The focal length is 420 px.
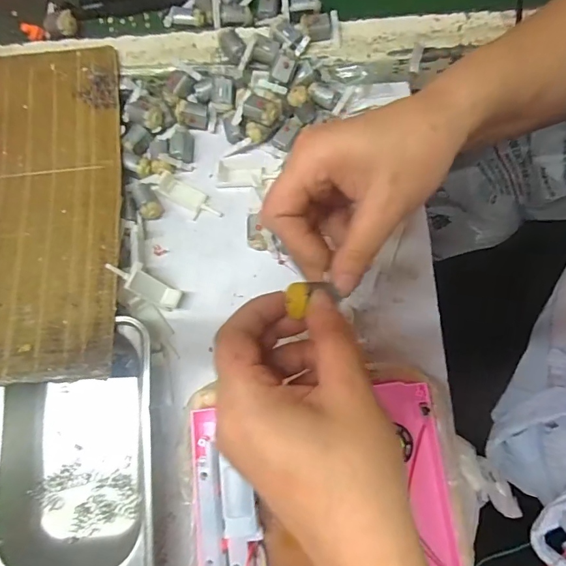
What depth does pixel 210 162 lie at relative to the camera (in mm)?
378

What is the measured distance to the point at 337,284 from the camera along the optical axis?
235 millimetres

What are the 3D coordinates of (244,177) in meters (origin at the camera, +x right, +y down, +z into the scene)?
(-0.033, -0.092, 0.368)

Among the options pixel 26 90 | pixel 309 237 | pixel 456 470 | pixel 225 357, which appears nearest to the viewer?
pixel 225 357

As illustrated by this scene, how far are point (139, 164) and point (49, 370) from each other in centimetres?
17.9

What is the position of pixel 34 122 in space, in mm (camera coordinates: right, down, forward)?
(-213, -138, 362)

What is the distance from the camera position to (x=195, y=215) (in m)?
0.366

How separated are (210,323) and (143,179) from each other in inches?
5.46

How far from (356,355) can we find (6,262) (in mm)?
282

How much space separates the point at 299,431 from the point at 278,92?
0.304m

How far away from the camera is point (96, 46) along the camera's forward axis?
1.257 feet

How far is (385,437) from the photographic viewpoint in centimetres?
17.9

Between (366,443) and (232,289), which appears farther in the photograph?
(232,289)

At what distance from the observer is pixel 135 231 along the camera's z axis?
1.127 ft

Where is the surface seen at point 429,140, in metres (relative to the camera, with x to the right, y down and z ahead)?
(0.075, -0.073, 0.215)

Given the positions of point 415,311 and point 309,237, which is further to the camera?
point 415,311

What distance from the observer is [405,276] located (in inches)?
13.74

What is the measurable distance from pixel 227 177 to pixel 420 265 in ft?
0.590

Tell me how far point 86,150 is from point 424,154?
0.278m

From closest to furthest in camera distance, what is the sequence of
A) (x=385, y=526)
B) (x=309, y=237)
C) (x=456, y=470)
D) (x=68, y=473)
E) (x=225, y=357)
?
(x=385, y=526), (x=225, y=357), (x=309, y=237), (x=456, y=470), (x=68, y=473)

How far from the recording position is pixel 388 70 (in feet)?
1.260

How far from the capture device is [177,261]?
35.7 centimetres
